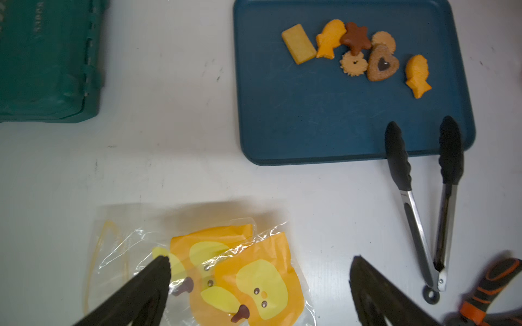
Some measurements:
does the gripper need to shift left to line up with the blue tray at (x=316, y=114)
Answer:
no
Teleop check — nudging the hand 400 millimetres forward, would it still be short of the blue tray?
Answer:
no
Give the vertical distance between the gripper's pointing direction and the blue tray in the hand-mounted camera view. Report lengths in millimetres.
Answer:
22 up
